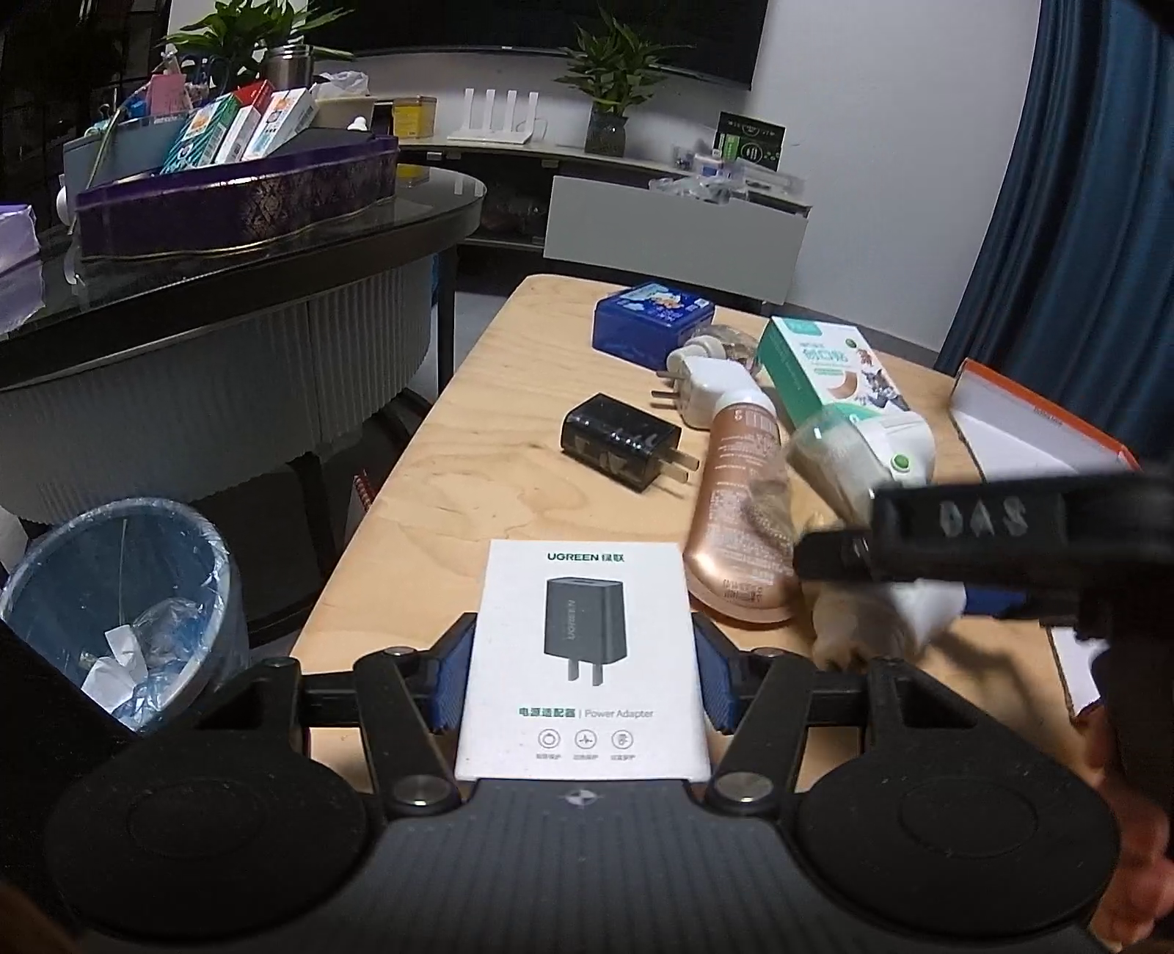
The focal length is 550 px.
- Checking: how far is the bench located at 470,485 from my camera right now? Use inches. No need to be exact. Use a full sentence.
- The distance between the lens and the bench located at 470,485 is 8 inches.
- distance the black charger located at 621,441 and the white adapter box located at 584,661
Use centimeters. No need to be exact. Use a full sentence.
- The actual distance between the black charger located at 621,441 and the white adapter box located at 584,661 is close to 12 centimeters.
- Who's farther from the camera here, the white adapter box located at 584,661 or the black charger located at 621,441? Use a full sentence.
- As for the white adapter box located at 584,661 and the black charger located at 621,441, the farther away is the black charger.
